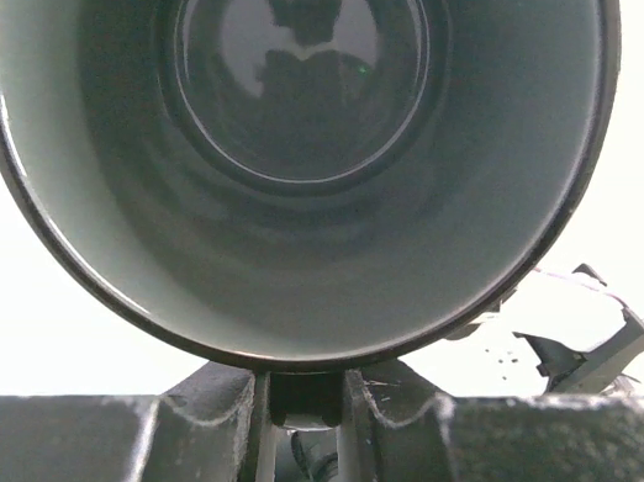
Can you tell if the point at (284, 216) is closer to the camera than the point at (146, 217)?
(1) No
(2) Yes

1

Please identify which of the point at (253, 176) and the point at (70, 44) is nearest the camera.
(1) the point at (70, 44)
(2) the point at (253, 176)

1

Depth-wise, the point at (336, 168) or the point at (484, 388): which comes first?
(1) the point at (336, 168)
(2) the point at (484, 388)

1

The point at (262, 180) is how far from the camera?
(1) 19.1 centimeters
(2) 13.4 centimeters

2

